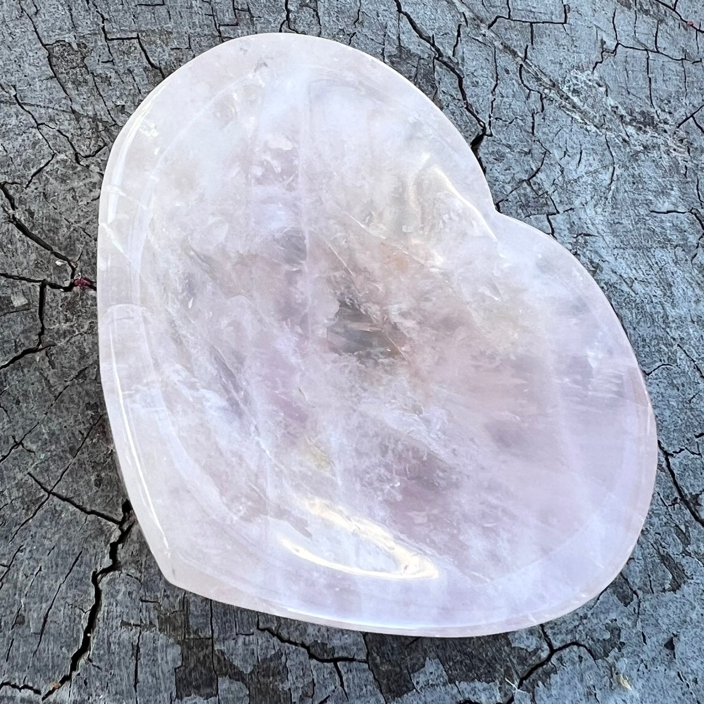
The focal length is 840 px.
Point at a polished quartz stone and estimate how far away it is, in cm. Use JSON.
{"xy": [355, 359], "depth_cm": 13.1}
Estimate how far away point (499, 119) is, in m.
0.144
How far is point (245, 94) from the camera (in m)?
0.128
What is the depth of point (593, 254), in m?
0.141
